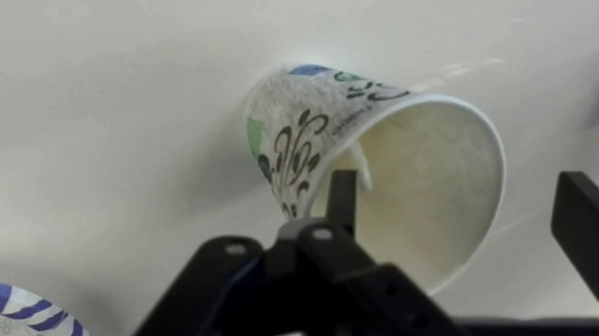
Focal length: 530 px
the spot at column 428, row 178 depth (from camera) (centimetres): 23.6
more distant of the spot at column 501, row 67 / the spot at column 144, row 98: spot at column 501, row 67
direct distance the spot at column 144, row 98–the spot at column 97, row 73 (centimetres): 2.3
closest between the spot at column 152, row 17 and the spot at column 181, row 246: spot at column 152, row 17
